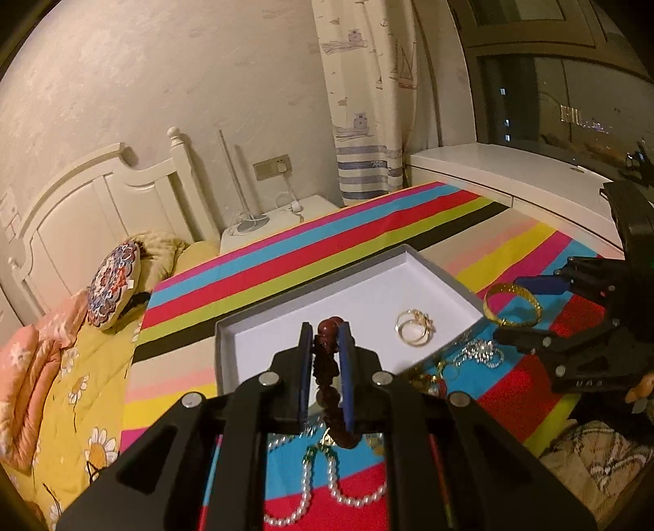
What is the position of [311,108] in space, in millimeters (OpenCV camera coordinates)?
(-74, -776, 1039)

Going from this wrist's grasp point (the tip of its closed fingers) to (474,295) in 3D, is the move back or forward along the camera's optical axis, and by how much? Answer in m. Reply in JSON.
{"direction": "forward", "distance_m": 0.115}

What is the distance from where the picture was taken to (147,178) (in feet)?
2.89

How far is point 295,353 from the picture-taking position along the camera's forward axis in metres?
0.09

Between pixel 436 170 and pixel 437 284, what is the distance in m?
0.50

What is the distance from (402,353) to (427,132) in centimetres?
80.4

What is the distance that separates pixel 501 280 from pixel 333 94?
3.009 ft

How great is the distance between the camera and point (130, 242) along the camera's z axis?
80.4 cm

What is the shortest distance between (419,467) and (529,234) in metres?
0.49

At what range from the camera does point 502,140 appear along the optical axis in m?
0.76

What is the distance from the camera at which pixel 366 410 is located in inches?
2.50

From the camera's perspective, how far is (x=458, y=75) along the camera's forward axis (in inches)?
26.00

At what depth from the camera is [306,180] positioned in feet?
3.97

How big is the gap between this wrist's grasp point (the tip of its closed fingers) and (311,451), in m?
0.14

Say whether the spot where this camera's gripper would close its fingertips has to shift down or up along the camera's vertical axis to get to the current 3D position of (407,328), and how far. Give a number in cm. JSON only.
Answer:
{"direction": "down", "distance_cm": 3.3}

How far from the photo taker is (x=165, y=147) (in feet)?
2.92

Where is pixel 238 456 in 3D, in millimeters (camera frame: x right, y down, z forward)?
(-20, 43, 43)

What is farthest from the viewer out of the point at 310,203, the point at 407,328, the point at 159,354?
the point at 310,203

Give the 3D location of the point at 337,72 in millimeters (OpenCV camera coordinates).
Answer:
(40, -757, 756)

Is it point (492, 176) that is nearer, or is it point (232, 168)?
point (492, 176)

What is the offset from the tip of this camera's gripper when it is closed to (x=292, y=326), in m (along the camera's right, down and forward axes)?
(-0.044, 0.040, 0.188)

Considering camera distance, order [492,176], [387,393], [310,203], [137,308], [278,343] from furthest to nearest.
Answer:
[310,203] → [137,308] → [492,176] → [278,343] → [387,393]

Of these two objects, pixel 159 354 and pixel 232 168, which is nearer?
pixel 159 354

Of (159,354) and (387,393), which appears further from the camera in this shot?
(159,354)

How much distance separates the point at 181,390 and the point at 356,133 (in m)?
0.95

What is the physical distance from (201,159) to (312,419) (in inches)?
45.83

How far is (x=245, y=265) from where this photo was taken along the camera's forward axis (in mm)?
489
